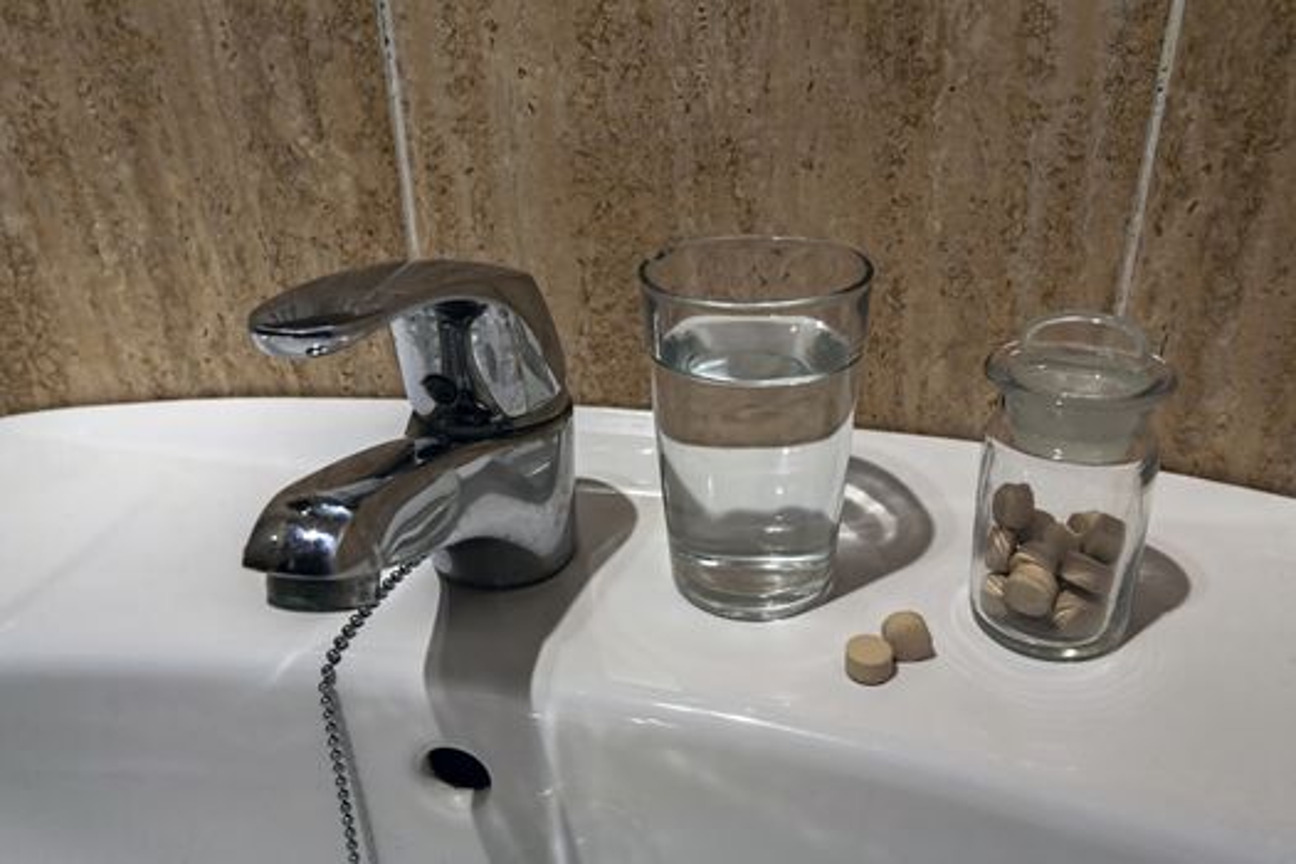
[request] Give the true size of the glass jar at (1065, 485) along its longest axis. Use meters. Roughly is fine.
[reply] Probably 0.11 m.
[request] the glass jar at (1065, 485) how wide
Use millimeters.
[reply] 55 mm or so.
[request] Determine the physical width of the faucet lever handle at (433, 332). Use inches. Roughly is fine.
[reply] That'd be about 2 in.
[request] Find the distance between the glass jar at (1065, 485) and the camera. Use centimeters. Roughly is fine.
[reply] The depth is 58 cm.
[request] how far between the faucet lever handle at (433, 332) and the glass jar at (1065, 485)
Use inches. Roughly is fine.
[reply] Around 8 in.
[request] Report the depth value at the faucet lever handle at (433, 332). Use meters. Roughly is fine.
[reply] It's 0.56 m away.
